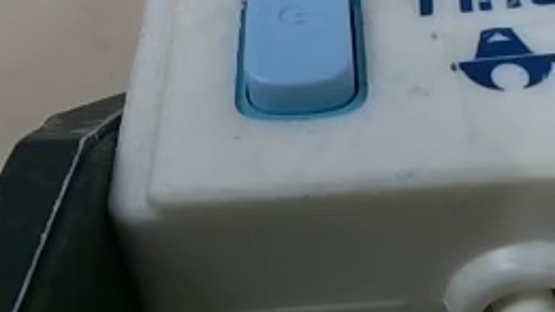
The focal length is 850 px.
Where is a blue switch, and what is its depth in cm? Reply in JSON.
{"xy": [297, 65], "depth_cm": 7.8}
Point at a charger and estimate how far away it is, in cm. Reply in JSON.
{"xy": [417, 135], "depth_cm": 7.5}
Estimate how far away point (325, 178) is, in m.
0.072
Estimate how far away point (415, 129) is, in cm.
7.6
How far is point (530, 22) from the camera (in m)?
0.085
